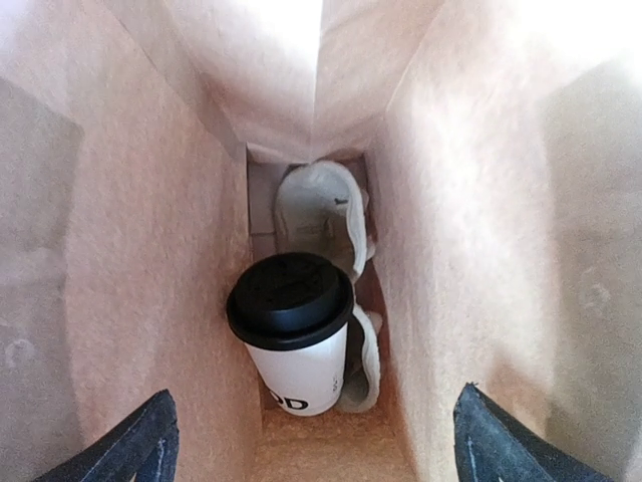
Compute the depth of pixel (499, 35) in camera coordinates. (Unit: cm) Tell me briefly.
From the lens, pixel (499, 35) is about 8.4 cm away.
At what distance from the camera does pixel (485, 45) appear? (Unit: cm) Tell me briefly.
The z-distance from the camera to pixel (485, 45) is 9.2 cm.
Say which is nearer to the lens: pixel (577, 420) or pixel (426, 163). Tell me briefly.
Weighing pixel (577, 420) against pixel (426, 163) for camera distance, the nearer is pixel (577, 420).
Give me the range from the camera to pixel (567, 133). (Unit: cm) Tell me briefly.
From the lens, pixel (567, 133) is about 6.8 cm away.
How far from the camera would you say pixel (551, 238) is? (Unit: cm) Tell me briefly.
Pixel (551, 238) lies at roughly 8.0 cm from the camera.
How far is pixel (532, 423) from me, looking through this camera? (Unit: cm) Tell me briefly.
Pixel (532, 423) appears at a camera distance of 8.6 cm.
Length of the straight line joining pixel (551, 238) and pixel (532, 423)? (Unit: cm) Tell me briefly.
A straight line from pixel (551, 238) to pixel (532, 423) would be 6.1 cm long.
